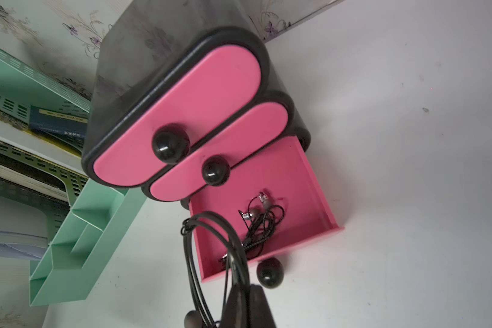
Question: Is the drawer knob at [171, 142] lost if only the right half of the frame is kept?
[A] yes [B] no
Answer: A

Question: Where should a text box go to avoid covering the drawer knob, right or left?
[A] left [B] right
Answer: B

